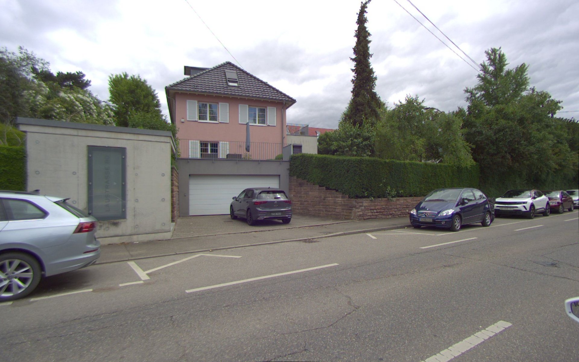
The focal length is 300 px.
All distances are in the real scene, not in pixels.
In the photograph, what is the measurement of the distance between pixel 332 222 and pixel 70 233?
9041 millimetres

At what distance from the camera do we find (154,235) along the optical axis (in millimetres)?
8430

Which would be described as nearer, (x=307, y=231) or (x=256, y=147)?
(x=307, y=231)

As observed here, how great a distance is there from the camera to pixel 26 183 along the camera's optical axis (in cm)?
685

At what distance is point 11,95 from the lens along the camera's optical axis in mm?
13690

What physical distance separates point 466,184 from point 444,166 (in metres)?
2.96

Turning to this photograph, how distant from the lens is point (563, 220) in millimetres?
13068

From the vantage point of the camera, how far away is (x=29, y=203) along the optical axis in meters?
4.50

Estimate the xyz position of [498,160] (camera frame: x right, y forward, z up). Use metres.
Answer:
(13.45, 19.33, 1.38)

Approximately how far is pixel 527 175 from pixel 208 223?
26.3 metres

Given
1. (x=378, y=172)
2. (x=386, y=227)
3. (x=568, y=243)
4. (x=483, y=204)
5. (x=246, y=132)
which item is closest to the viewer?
(x=568, y=243)

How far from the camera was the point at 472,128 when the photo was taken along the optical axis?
64.9 feet

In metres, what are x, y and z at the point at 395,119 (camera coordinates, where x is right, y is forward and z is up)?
(6.65, 19.08, 3.96)

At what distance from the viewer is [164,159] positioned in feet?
28.2

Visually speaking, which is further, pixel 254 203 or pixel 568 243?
pixel 254 203

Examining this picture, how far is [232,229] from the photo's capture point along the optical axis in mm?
9893

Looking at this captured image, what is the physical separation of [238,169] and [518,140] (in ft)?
60.2

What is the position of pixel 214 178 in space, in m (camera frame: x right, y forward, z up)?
(-4.17, 16.09, 0.24)

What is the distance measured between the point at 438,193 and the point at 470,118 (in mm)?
9920

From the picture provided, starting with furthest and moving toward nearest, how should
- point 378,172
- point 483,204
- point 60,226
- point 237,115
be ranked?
point 237,115, point 378,172, point 483,204, point 60,226

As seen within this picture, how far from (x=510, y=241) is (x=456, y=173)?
37.5 feet

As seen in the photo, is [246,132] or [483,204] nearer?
[483,204]

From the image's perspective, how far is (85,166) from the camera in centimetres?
753
